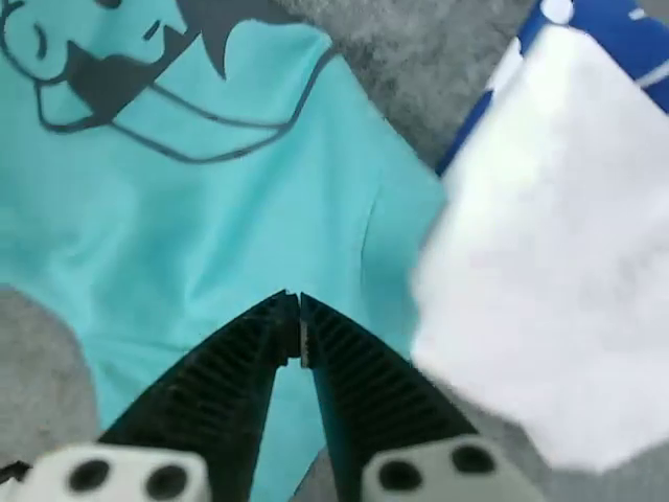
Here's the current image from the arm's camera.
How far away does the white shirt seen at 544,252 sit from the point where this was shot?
178 mm.
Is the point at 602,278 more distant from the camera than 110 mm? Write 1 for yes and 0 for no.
1
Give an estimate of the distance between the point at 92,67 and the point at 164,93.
That's roughly 27 mm.
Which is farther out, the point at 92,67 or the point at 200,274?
I think the point at 200,274.
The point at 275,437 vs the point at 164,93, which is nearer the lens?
That's the point at 164,93.
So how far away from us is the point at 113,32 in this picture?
Depth: 178 mm.
